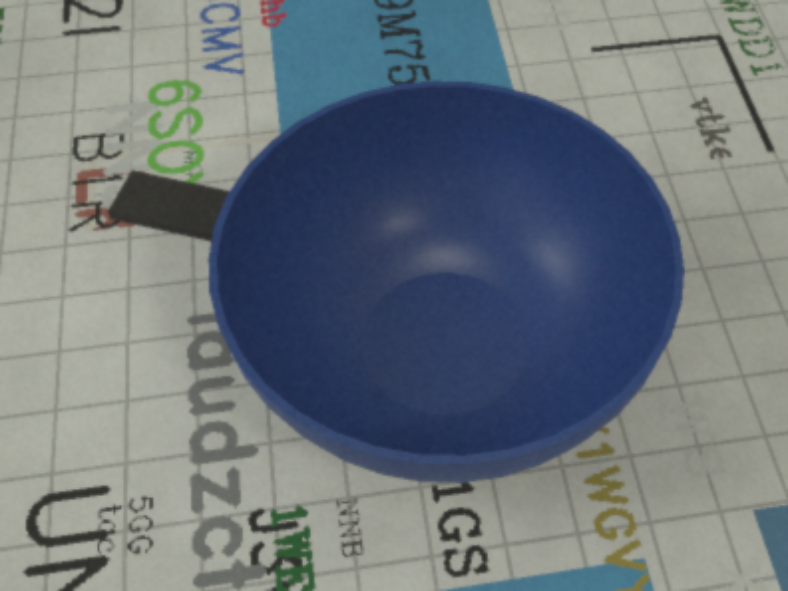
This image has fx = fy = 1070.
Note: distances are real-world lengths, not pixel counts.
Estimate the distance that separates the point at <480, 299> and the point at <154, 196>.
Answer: 152 millimetres.
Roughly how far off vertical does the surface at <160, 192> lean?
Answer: 90°.
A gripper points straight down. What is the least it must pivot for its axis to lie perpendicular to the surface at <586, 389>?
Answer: 47°.
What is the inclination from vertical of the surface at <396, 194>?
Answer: 41°.
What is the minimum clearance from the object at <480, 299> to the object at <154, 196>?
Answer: 37 millimetres.
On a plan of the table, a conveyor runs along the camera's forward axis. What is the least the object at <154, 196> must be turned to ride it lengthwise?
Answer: 71°.
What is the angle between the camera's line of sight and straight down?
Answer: 35°.
